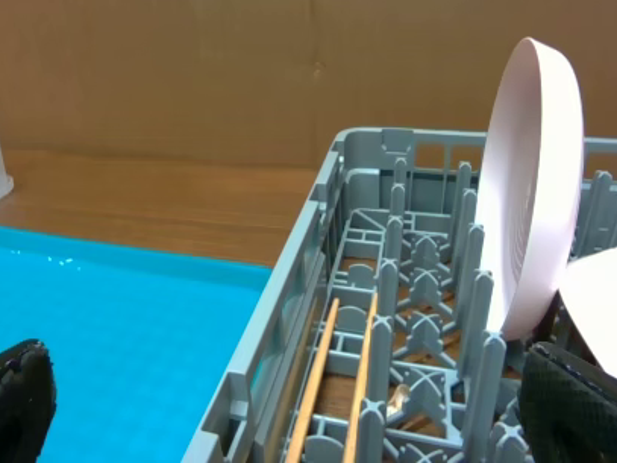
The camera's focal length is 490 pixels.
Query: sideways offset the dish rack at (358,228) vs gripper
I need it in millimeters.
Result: 70 right
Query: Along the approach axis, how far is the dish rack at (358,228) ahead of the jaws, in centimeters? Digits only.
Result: 35.6
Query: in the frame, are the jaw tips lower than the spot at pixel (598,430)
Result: no
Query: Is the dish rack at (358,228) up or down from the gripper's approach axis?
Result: down
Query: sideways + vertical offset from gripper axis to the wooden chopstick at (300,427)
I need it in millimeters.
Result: 8 right, 161 down
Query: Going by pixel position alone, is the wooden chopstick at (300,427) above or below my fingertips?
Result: below
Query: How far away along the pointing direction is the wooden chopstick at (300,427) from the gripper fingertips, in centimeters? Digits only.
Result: 11.9
